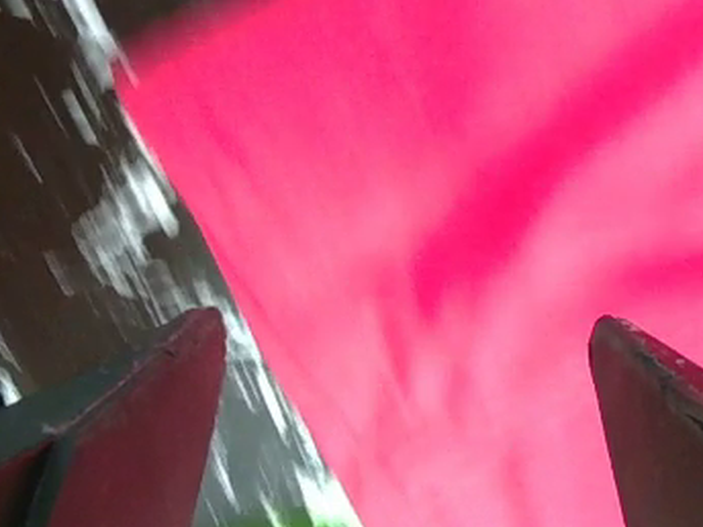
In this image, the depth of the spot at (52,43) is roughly 22.3 centimetres.
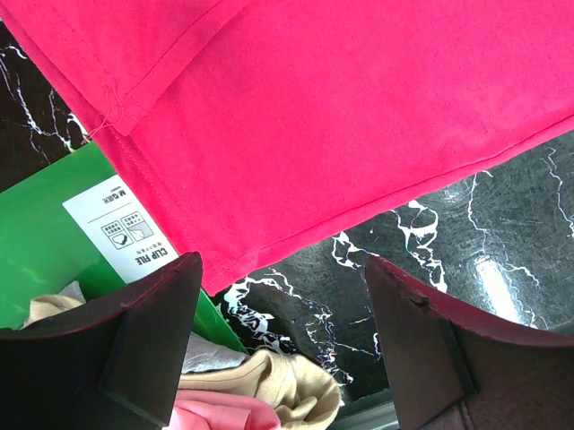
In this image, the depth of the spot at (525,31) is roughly 18.4 centimetres.
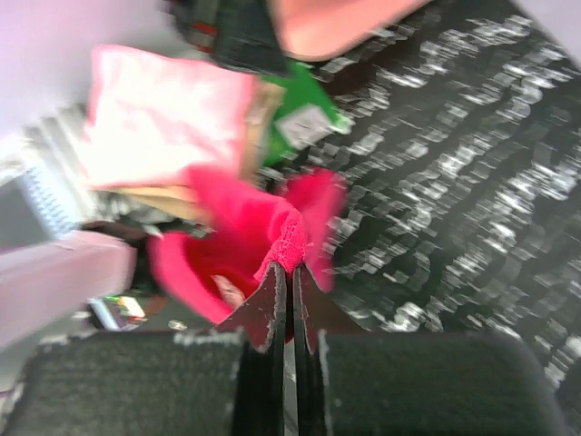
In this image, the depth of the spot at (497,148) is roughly 57.3 centimetres.
